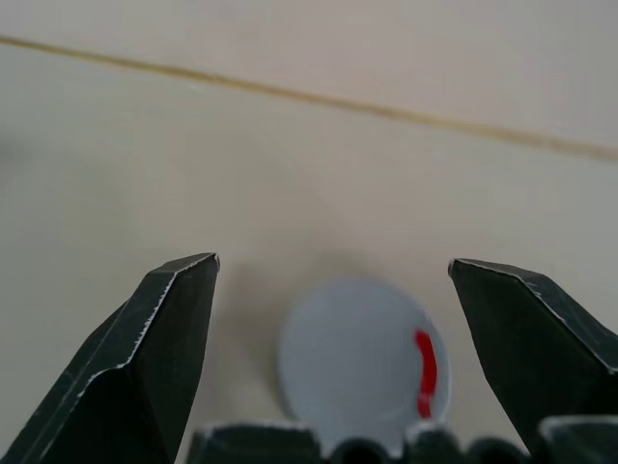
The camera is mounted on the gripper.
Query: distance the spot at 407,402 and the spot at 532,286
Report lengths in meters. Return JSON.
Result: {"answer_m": 0.043}
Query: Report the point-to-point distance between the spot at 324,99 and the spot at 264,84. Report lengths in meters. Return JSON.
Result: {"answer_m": 0.026}
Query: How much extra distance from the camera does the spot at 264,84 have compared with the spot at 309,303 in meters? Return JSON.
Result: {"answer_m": 0.055}
